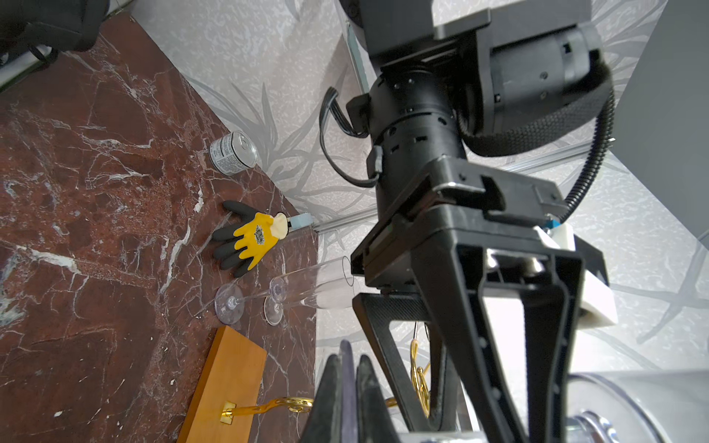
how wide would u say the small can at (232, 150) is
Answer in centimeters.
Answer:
9.5 centimeters
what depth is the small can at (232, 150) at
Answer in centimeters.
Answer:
49.9 centimeters
